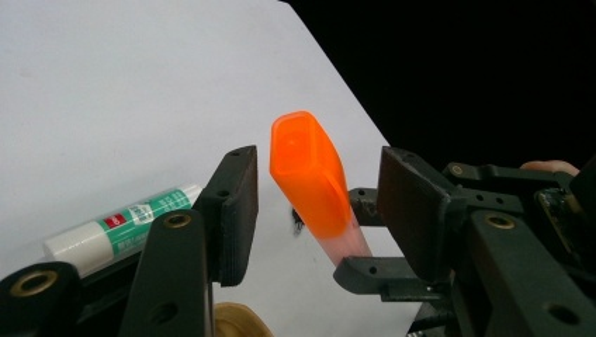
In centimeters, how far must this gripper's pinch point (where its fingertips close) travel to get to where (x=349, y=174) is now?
29.4

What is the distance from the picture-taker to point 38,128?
0.205m

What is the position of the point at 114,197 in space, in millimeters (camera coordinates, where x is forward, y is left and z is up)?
(213, 129, -20)

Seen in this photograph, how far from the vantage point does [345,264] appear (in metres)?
0.131

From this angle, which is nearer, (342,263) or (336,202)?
(336,202)

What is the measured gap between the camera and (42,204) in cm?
18.6

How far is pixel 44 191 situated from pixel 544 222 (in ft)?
0.911

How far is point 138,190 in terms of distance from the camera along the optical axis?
225 mm

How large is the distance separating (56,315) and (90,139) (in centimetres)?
20.7

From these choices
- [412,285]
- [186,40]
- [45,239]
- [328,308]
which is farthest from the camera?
[186,40]

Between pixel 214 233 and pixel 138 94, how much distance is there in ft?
0.772

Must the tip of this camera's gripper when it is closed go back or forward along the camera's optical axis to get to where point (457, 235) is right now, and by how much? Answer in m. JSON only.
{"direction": "back", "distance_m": 0.032}

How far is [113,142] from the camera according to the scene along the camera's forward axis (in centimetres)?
23.1

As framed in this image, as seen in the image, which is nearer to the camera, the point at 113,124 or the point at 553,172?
the point at 553,172

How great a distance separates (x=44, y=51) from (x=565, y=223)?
35.3cm

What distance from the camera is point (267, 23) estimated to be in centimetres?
46.7

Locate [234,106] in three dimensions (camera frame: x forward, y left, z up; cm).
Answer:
(33.2, 7.0, 6.8)

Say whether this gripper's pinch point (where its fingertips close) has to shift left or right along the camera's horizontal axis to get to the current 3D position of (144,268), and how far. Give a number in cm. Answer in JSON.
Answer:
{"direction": "left", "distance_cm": 3.9}

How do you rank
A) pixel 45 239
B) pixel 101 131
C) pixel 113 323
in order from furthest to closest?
pixel 101 131, pixel 45 239, pixel 113 323

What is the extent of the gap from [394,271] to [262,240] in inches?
6.22

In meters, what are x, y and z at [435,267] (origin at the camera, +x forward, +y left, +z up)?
(0.082, -0.037, -0.027)

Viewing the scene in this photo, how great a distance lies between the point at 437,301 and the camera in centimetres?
12.9

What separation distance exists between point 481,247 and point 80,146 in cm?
24.8

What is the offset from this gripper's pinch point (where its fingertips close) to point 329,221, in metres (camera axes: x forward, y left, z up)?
(0.000, -0.002, -0.017)

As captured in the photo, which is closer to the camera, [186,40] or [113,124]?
[113,124]

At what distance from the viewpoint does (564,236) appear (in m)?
0.134

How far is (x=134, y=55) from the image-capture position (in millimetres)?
284
